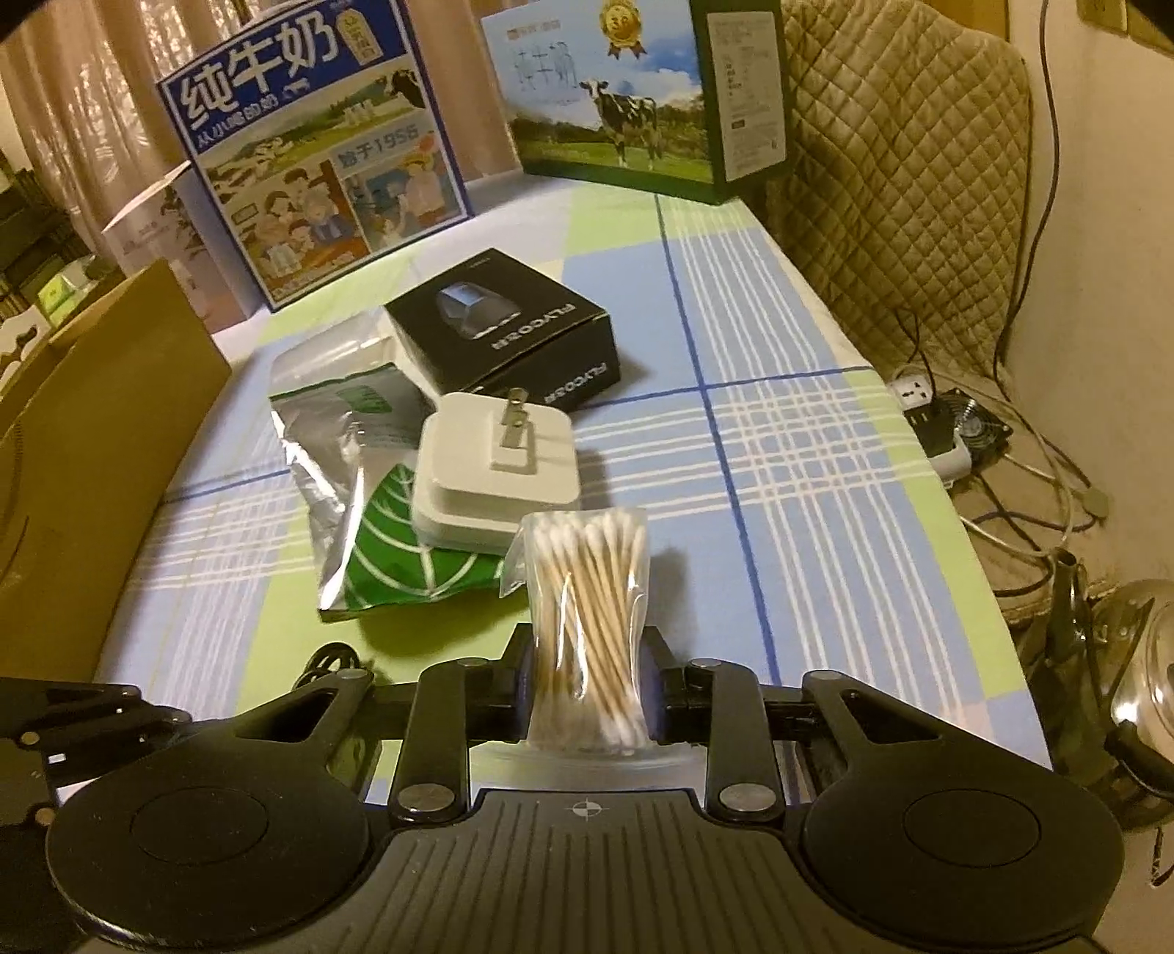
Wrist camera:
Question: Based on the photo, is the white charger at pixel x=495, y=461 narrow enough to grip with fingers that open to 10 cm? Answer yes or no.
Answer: Yes

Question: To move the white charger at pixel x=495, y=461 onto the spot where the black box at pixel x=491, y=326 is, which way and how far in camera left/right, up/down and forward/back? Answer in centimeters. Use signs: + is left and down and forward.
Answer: (1.4, -7.2, 6.0)

